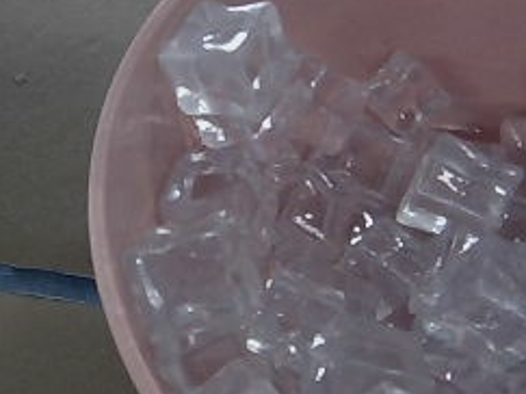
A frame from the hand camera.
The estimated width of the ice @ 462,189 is 24 mm.
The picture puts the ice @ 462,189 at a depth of 266 mm.
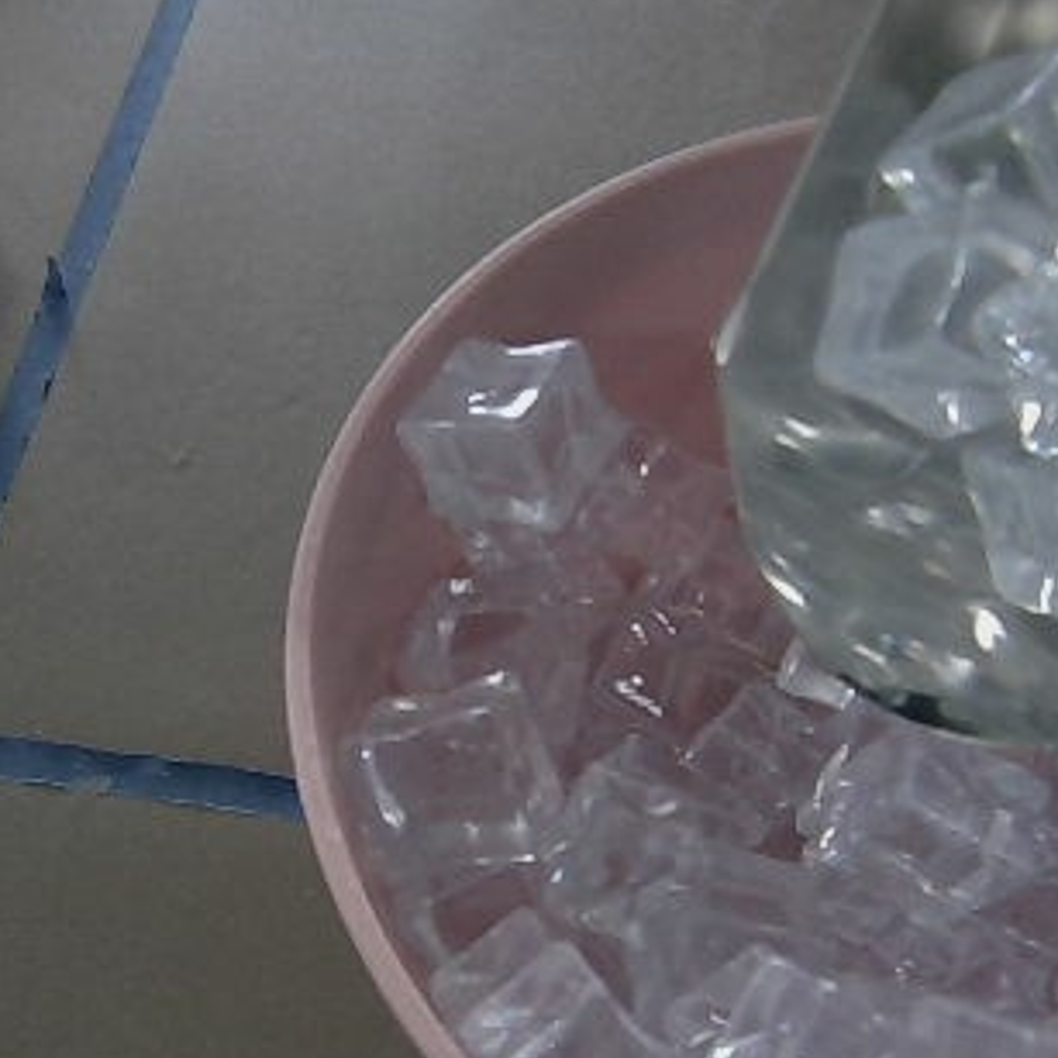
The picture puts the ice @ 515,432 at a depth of 245 mm.
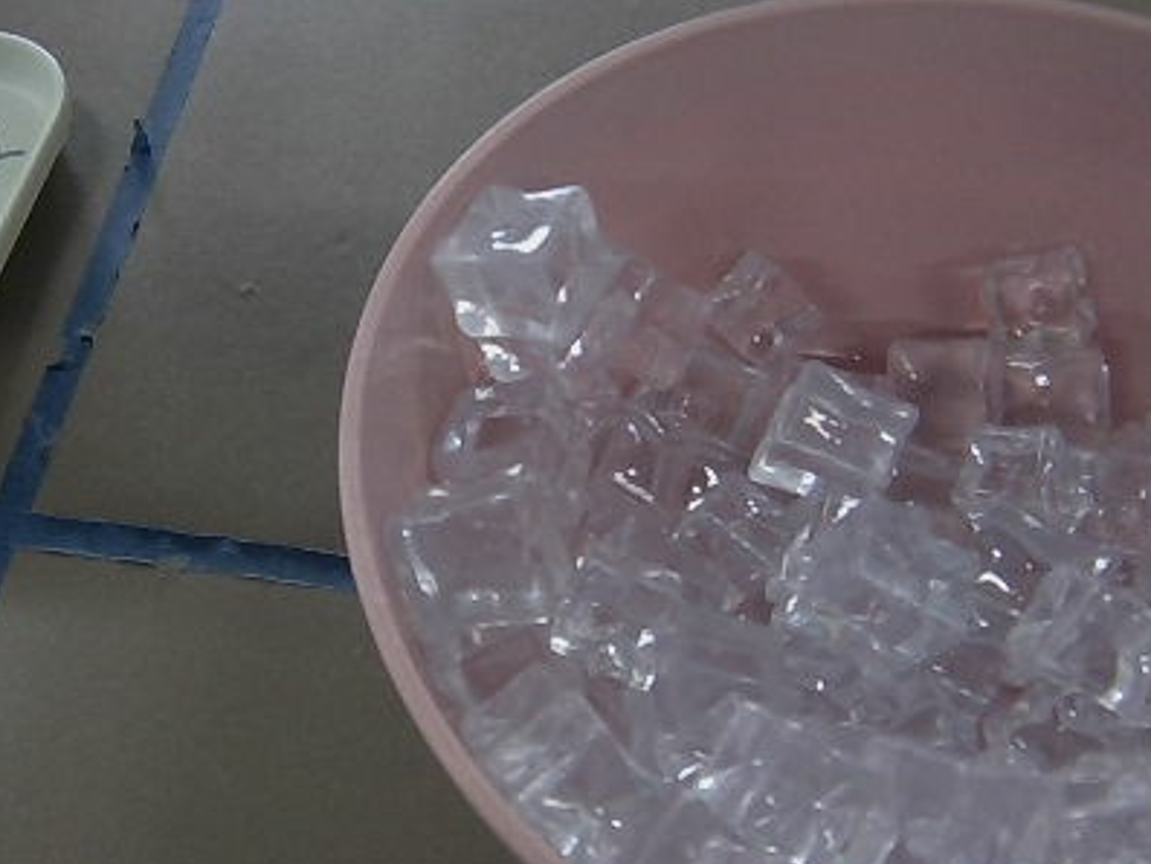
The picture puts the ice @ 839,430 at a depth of 265 mm.
